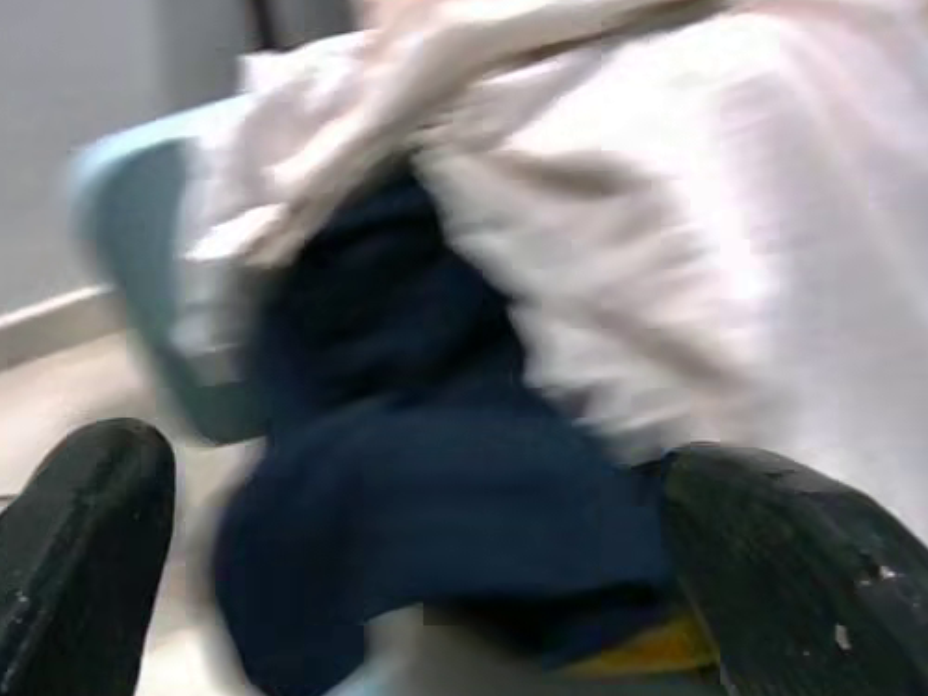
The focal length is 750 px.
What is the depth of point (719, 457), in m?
0.090
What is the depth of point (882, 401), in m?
0.201
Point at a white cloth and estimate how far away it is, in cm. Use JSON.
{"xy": [695, 166], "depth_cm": 19.7}
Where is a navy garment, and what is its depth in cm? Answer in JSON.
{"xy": [420, 477], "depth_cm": 22.3}
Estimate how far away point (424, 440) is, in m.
0.230
